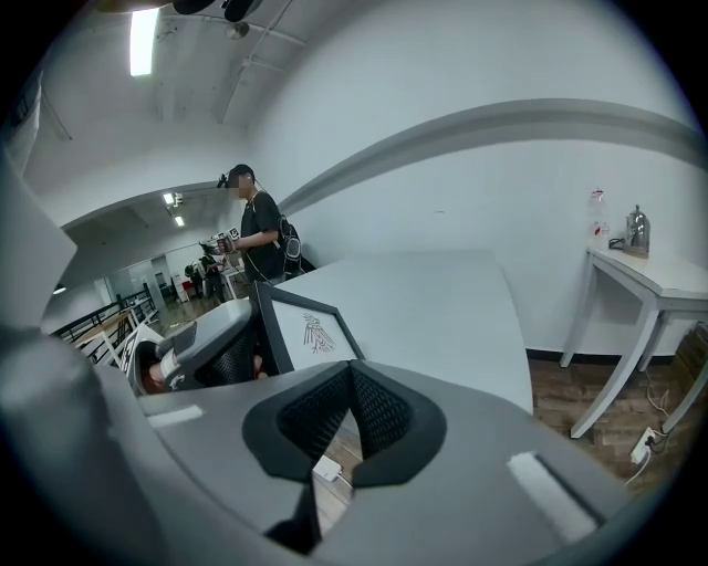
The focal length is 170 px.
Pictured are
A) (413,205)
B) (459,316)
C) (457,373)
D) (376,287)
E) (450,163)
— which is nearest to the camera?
(457,373)

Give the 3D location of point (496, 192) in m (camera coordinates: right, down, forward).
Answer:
(0.734, -0.459, 0.657)

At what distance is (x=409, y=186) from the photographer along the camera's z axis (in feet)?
3.131

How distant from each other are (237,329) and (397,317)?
0.306 metres

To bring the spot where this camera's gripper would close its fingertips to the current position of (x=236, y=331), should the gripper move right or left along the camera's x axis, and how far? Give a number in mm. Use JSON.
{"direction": "left", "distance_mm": 84}

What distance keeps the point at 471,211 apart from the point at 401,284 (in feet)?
2.222

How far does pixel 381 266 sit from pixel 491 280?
0.488m

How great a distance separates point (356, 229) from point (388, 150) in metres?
0.637

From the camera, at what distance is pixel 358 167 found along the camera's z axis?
3.707ft

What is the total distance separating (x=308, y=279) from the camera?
2.838ft

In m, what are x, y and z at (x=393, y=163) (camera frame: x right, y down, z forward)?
(0.252, -0.782, 0.960)

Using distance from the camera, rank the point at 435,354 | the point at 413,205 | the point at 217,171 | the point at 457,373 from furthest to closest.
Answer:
1. the point at 217,171
2. the point at 413,205
3. the point at 435,354
4. the point at 457,373

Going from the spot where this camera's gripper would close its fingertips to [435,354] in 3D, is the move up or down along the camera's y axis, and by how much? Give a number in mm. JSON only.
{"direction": "down", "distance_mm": 59}

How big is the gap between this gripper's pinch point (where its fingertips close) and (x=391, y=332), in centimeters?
22.0

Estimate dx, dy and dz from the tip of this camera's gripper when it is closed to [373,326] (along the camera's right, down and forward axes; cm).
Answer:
(4.5, 4.2, 23.1)

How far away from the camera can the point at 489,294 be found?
0.345m

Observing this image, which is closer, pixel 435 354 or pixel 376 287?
pixel 435 354

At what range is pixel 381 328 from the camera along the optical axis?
326mm

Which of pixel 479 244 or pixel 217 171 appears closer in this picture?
pixel 479 244

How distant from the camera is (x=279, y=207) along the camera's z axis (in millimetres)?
1914

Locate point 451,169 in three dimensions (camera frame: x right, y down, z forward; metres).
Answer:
(0.543, -0.626, 0.761)

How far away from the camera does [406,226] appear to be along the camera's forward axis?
106.6 cm

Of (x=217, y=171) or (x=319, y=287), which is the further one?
(x=217, y=171)

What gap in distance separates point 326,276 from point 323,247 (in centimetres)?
96.1

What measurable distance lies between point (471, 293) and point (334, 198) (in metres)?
1.360

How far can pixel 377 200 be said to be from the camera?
3.730 feet

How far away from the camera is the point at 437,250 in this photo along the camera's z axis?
3.213ft
